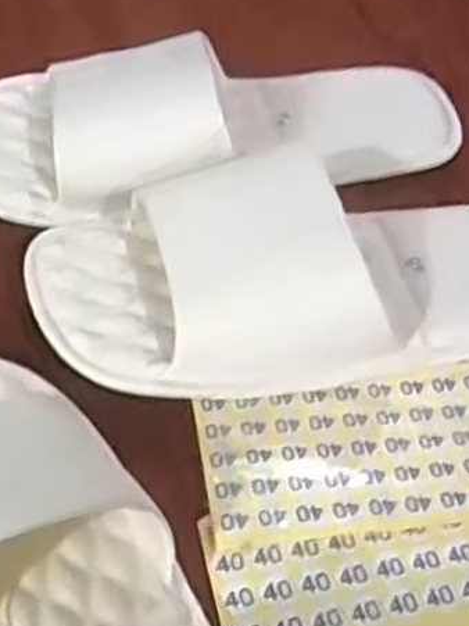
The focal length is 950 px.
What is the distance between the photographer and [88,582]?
31.7 centimetres

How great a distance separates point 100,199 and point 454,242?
165 millimetres

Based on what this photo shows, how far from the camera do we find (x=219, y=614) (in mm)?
323

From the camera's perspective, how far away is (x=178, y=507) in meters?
0.347

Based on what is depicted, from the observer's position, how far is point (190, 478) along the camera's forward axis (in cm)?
35.6

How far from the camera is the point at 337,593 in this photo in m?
0.330

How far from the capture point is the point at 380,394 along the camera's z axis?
0.390 metres

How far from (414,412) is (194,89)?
0.173 m

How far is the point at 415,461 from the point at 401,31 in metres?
0.324

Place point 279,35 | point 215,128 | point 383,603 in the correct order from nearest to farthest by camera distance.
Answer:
1. point 383,603
2. point 215,128
3. point 279,35

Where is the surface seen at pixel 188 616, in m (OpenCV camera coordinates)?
(-0.015, 0.101, 0.311)

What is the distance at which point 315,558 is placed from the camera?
338 mm

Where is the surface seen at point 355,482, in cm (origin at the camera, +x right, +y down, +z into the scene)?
(4.6, 6.5, 35.8)

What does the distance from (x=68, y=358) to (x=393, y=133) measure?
0.217 metres

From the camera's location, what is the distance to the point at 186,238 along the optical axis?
384 mm

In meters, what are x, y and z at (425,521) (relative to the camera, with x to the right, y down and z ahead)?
(0.071, 0.078, 0.351)

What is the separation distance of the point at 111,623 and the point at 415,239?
225 millimetres

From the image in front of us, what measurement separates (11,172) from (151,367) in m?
0.138

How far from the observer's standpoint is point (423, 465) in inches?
14.42

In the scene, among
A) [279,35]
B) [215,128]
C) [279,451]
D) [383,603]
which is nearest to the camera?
[383,603]

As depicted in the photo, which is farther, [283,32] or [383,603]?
[283,32]

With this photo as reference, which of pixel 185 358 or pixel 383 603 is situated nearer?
pixel 383 603

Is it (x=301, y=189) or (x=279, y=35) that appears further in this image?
(x=279, y=35)
